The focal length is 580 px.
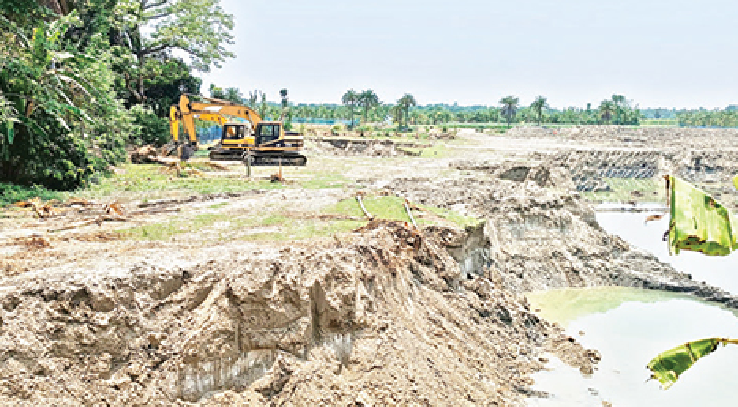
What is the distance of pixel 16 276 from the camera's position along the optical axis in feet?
28.0

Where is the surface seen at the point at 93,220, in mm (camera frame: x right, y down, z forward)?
(-6093, 369, 13013)

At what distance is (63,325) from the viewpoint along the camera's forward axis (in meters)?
7.92

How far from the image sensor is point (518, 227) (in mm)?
20231

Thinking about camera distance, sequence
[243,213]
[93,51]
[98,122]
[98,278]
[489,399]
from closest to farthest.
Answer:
[98,278] < [489,399] < [243,213] < [98,122] < [93,51]

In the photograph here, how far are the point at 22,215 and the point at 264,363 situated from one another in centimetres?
808

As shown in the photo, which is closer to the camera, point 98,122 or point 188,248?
point 188,248

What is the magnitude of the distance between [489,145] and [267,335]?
48804 mm

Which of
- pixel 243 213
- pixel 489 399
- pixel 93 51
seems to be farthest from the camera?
pixel 93 51

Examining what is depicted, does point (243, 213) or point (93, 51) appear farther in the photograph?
point (93, 51)

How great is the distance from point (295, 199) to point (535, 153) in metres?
32.6

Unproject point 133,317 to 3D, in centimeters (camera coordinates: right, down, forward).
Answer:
(-337, 164, 838)

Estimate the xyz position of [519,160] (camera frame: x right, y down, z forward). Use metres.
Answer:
(10.23, -2.94, 39.12)

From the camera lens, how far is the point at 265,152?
2791cm

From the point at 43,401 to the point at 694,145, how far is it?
69.7m

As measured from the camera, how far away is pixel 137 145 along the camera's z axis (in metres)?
29.3

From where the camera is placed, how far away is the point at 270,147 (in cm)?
2764

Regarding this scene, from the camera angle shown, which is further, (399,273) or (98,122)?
(98,122)

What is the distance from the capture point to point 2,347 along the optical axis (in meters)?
7.43

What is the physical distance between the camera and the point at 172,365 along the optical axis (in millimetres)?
8254

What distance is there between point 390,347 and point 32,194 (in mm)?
11531

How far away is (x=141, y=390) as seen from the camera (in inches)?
315

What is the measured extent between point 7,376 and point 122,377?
4.42ft
